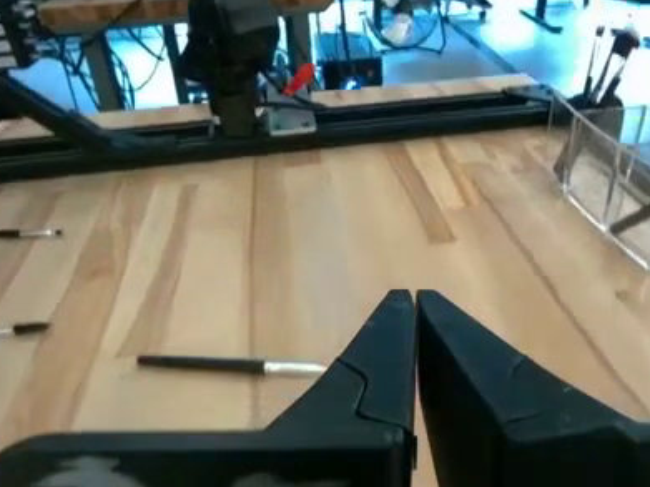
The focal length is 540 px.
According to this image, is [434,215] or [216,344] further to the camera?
[434,215]

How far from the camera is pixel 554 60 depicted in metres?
3.12

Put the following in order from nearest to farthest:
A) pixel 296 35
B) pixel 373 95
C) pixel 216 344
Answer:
1. pixel 216 344
2. pixel 373 95
3. pixel 296 35

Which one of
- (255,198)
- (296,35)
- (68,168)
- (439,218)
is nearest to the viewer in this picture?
(439,218)

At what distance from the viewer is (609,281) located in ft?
1.23

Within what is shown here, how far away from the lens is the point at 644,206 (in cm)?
39.2

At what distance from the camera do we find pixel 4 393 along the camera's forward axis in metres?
0.34

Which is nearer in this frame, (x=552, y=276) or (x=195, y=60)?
(x=552, y=276)

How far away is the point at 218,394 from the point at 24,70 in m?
1.79

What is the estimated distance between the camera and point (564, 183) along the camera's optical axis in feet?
1.57

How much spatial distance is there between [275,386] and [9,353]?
182mm

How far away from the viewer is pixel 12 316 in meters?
0.41

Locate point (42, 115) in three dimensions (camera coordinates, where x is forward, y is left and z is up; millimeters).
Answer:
(548, 275, 126)

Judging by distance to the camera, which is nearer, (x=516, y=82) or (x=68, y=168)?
(x=68, y=168)

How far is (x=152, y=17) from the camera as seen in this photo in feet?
4.76

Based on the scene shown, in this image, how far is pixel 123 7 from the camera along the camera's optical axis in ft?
4.71

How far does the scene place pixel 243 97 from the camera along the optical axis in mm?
569

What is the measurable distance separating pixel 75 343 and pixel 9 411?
0.185ft

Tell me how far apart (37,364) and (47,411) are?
4.3 cm

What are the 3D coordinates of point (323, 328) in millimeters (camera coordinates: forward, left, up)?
(365, 0, -56)

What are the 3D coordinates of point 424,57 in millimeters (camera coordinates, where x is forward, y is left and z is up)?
(3399, -645, 1198)

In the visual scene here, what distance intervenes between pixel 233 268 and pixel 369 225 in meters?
0.12

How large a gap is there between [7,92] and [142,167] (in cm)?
13.7
